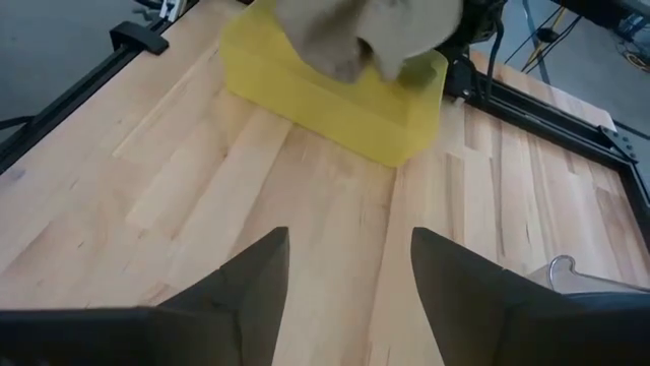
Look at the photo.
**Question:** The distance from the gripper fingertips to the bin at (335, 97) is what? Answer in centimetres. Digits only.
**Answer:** 26.0

